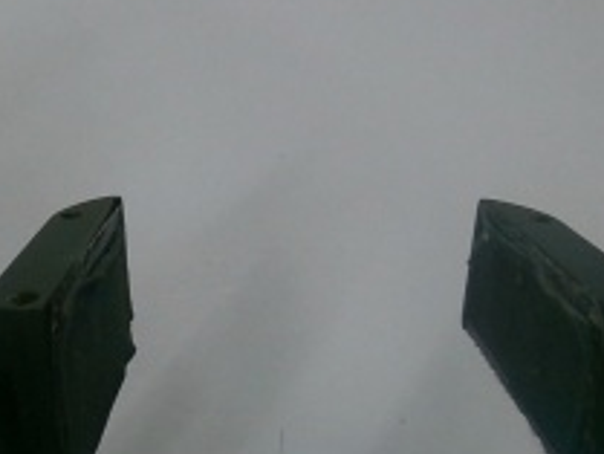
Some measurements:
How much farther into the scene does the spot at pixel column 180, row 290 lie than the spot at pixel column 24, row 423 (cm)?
8.8cm
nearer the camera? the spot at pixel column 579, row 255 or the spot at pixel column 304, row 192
the spot at pixel column 579, row 255
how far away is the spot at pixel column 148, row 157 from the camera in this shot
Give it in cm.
17.3cm
